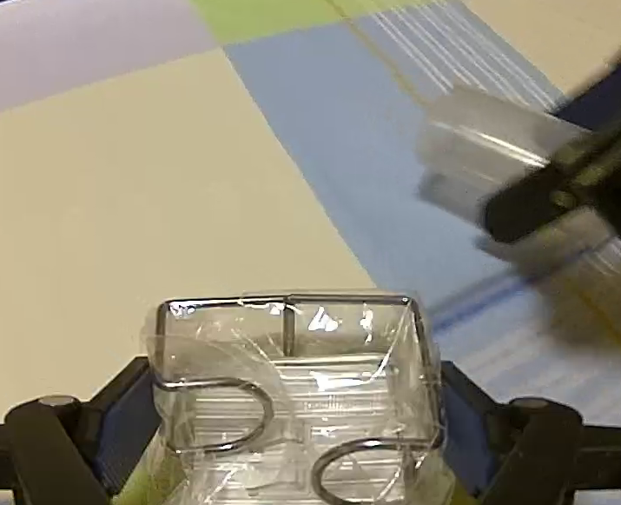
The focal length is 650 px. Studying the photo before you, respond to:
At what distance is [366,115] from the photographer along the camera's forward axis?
270 millimetres

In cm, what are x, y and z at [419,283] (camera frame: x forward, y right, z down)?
(21.6, 3.7, 1.1)

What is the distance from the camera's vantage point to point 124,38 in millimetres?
295

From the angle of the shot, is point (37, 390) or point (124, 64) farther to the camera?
point (124, 64)

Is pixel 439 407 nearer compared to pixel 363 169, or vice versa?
pixel 439 407

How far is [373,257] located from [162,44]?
154 mm

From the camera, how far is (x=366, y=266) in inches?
8.64

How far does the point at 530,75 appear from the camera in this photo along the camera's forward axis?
301mm

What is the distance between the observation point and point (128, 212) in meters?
0.226

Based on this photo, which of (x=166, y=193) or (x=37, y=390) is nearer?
(x=37, y=390)

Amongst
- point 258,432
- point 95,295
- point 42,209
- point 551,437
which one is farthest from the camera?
point 42,209

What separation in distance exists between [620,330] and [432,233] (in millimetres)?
77

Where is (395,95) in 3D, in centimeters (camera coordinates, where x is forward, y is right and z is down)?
(28.0, 3.8, -6.9)

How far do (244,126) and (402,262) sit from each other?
89 millimetres

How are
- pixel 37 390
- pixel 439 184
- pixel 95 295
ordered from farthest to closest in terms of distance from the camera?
pixel 439 184, pixel 95 295, pixel 37 390

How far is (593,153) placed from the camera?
0.165m

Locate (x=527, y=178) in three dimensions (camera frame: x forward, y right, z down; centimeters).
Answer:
(19.8, 6.9, -2.3)

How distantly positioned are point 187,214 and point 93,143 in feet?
0.182

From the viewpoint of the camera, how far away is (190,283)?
21.0 centimetres

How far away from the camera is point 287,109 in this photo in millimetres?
269

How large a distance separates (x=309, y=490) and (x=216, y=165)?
14.3 cm

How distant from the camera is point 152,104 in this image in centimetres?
26.5

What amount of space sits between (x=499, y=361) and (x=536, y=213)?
4.9cm
